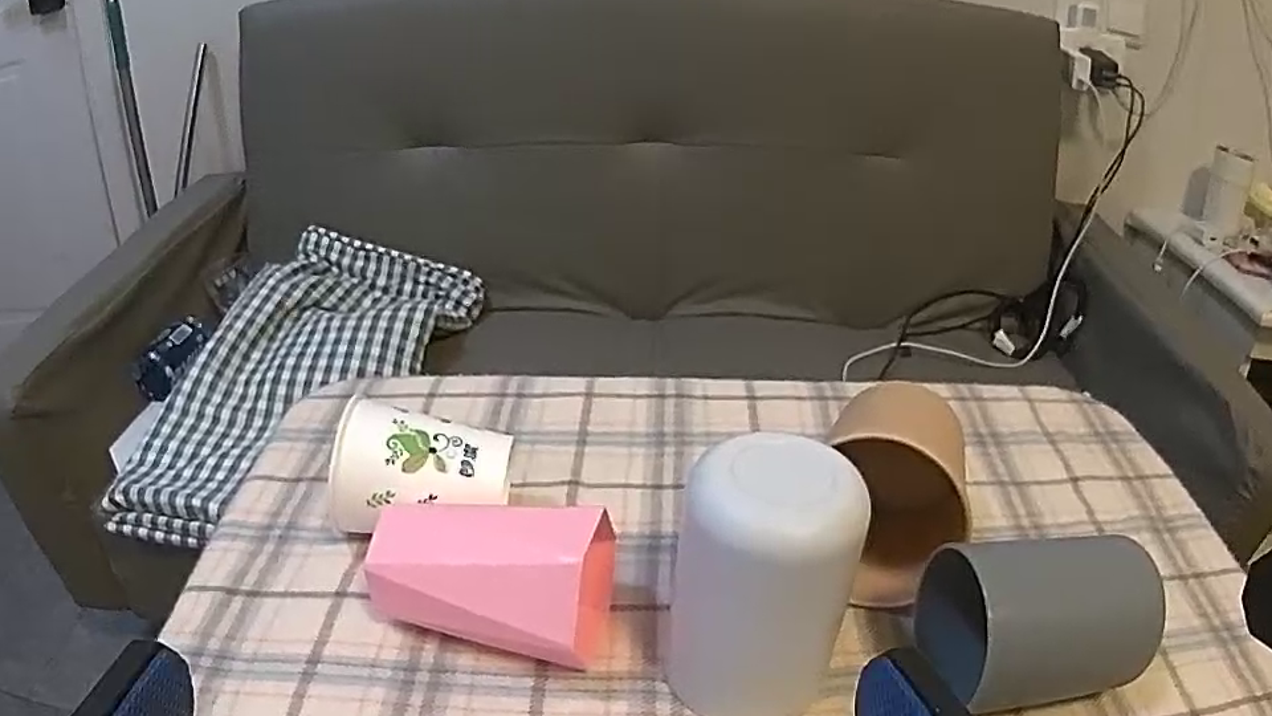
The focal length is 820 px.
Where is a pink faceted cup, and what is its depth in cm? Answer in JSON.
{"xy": [496, 581], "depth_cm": 31.2}
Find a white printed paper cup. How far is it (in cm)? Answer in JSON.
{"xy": [420, 462], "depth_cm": 37.3}
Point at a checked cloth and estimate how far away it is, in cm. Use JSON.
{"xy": [314, 362], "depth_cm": 88.3}
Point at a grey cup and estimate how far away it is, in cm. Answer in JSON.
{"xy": [1043, 621], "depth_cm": 25.4}
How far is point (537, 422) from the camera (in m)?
0.50
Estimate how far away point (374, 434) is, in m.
0.38
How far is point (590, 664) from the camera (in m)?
0.33
